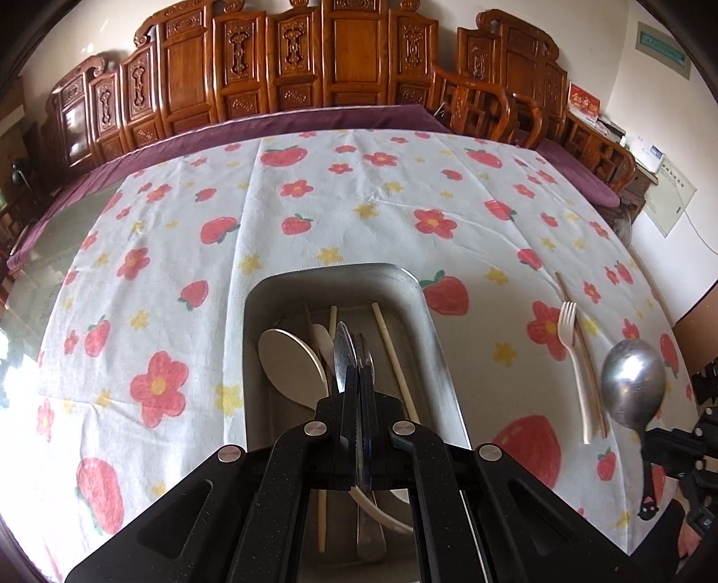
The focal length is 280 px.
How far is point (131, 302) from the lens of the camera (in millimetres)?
232

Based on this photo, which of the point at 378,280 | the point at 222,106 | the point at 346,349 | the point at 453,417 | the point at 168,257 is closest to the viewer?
the point at 346,349

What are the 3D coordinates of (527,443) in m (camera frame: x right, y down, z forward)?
(0.141, 0.116, 0.177)

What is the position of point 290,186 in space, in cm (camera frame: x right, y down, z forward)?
(-9.5, -16.3, 34.9)

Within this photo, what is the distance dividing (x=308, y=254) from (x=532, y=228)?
0.317 meters

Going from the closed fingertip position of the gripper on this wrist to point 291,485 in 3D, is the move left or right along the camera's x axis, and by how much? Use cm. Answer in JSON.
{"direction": "left", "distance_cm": 1.6}

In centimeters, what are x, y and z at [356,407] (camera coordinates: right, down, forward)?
(-0.1, 3.7, 9.6)

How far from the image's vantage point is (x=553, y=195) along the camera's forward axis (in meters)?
0.408

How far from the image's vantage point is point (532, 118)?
1.825 feet

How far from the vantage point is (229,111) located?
84.1 cm

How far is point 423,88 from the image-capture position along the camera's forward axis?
88.4cm

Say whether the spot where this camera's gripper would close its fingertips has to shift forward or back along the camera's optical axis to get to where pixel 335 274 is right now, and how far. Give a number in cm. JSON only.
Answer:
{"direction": "forward", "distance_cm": 7.2}

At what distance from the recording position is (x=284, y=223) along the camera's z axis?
0.304 metres

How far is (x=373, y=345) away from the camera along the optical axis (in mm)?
221

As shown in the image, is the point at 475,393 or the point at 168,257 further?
the point at 168,257

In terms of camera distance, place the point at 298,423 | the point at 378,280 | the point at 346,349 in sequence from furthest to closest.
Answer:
the point at 378,280 → the point at 298,423 → the point at 346,349

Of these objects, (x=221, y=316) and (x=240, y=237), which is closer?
(x=221, y=316)

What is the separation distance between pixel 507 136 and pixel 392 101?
581mm

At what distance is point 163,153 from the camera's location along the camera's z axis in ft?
2.310

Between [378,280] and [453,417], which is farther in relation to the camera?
[378,280]

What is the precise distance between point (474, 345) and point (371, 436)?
17.6 cm

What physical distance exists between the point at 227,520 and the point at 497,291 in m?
0.288

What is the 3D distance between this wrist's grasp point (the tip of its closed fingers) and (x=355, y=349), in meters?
0.015

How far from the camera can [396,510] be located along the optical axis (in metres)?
0.152

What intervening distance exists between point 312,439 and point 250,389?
0.093 metres

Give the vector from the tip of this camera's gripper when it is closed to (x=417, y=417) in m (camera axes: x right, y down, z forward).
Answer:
(0.043, 0.047, 0.057)

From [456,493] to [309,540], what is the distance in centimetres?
15.2
